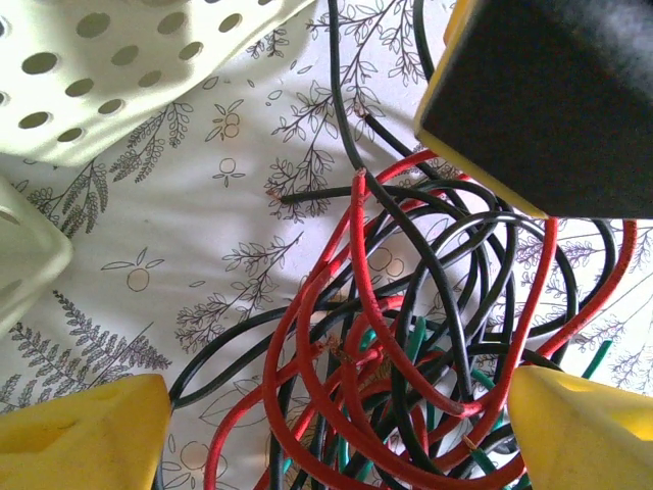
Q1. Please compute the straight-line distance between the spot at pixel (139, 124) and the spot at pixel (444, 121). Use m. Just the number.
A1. 0.118

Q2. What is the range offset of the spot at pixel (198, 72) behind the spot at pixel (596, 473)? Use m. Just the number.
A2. 0.073

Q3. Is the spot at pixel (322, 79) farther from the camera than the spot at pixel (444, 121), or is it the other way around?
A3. spot at pixel (322, 79)

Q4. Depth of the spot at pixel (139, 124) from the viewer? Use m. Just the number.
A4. 0.142

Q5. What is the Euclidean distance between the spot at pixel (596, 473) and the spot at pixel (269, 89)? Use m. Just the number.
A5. 0.138

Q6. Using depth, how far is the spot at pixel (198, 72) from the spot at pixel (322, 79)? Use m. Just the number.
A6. 0.043

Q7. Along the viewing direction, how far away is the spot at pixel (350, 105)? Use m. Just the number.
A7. 0.143

